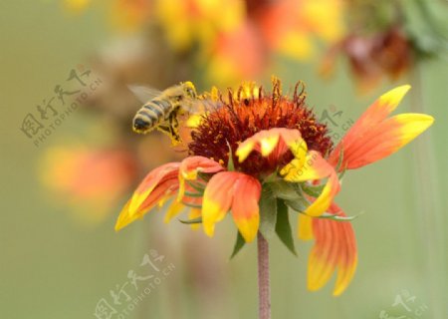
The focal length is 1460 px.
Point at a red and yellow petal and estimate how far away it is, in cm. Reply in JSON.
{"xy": [379, 132], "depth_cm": 24.8}
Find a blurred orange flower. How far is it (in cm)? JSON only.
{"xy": [372, 57], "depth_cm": 34.2}
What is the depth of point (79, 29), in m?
0.486
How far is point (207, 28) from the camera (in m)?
0.359
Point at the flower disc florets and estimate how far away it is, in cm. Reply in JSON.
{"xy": [254, 121], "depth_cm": 25.7}
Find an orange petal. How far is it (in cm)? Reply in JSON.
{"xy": [386, 139], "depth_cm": 24.6}
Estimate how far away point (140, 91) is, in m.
0.306
